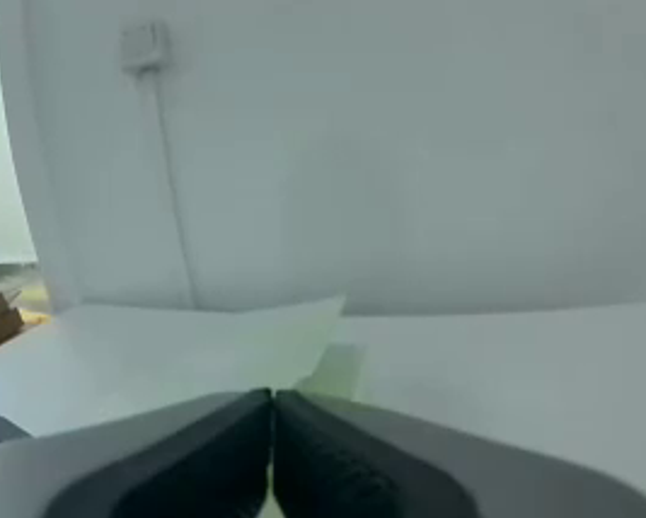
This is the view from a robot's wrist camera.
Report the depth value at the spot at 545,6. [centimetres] 46.8
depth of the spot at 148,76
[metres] 0.555
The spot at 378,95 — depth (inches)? 21.3
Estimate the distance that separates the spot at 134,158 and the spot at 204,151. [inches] 5.8
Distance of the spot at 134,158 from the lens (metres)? 0.609
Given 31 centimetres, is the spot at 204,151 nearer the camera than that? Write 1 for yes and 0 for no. 0
